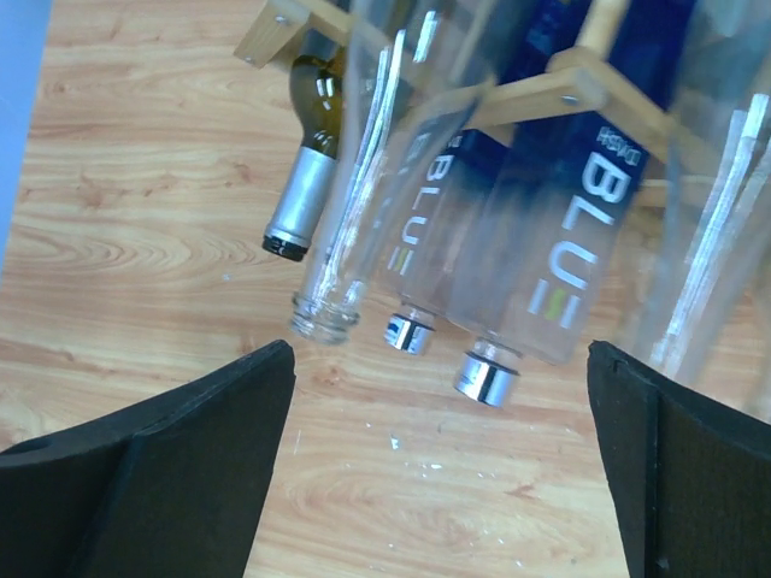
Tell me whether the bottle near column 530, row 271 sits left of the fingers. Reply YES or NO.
NO.
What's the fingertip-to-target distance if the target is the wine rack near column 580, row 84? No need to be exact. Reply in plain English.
Measured from the fingertips, the wine rack is 131mm away.
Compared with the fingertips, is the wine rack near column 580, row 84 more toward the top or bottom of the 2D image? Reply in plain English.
The wine rack near column 580, row 84 is nearer the top of the 2D image than the fingertips.
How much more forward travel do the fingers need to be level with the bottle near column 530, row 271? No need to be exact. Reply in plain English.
To be level with the bottle near column 530, row 271, the gripper must still advance 100mm.
